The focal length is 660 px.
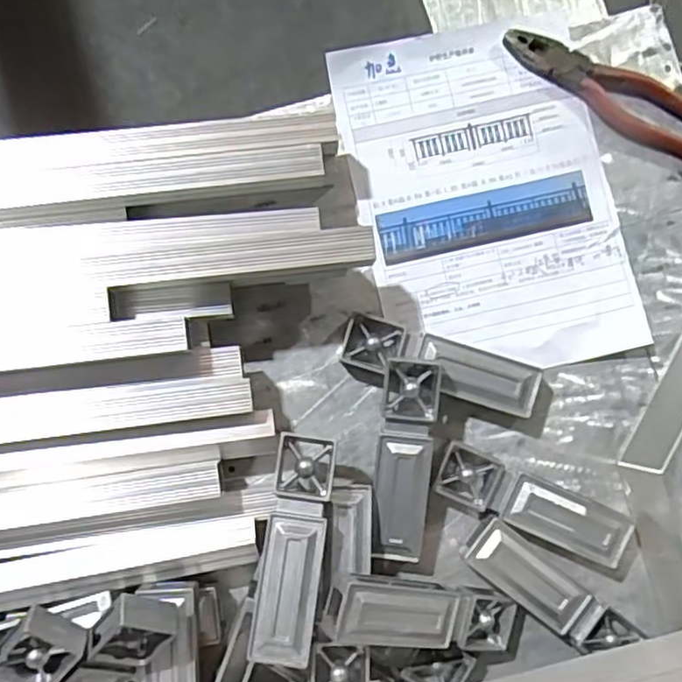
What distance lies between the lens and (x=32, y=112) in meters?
1.130

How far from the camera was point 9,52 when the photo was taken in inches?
44.35

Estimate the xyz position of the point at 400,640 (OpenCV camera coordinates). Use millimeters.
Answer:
(42, 211, 455)

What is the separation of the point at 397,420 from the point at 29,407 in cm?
27.1

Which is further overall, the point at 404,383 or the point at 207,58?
the point at 207,58

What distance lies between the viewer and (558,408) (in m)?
0.538

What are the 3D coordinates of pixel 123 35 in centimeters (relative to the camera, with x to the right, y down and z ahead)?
(-37.7, -52.8, 115.8)

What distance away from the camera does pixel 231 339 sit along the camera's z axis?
525 millimetres

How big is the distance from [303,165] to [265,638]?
34.1 centimetres

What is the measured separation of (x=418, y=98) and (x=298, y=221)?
159 mm

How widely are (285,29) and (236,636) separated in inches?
41.04

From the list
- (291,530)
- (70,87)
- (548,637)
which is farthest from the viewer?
(70,87)

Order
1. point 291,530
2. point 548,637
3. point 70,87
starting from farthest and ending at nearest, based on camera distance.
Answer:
point 70,87
point 548,637
point 291,530

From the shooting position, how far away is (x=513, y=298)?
0.540 meters

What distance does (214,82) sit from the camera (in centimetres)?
115.9

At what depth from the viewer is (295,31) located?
118.3 cm

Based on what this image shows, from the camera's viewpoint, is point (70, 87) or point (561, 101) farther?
point (70, 87)

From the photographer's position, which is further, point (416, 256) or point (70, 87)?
point (70, 87)

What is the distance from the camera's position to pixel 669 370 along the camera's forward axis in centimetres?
54.0

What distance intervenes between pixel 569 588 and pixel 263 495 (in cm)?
24.7

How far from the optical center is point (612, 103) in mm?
550

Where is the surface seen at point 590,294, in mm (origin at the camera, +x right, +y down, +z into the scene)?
(204, -38, 539)

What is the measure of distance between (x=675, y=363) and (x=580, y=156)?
18.8 centimetres
